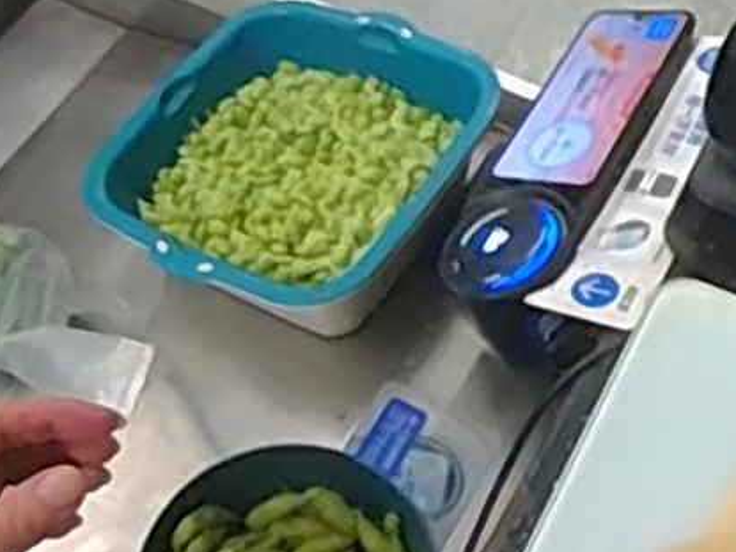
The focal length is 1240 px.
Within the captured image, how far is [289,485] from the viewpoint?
698 mm

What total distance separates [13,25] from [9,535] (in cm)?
73.3

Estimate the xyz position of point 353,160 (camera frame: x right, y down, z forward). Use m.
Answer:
(-0.010, -0.078, 0.828)

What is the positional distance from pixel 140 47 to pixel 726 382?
2.201 ft

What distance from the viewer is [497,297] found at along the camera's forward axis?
691 millimetres

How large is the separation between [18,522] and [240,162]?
456 mm

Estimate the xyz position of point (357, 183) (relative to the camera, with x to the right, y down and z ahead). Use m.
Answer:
(-0.007, -0.061, 0.811)

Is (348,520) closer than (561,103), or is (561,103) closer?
(348,520)

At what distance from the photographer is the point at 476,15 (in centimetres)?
210.2

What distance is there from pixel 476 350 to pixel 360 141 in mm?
164

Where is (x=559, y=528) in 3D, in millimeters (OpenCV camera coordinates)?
(76, 99, 494)

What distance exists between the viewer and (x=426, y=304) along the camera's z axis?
812mm

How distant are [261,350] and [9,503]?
38.8 centimetres

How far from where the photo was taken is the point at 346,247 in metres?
0.78

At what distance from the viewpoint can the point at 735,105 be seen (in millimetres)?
590

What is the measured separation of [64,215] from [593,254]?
47.7 cm

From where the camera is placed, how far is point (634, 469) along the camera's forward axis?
50.9cm

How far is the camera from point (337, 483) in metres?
0.70

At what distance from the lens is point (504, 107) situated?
2.641ft
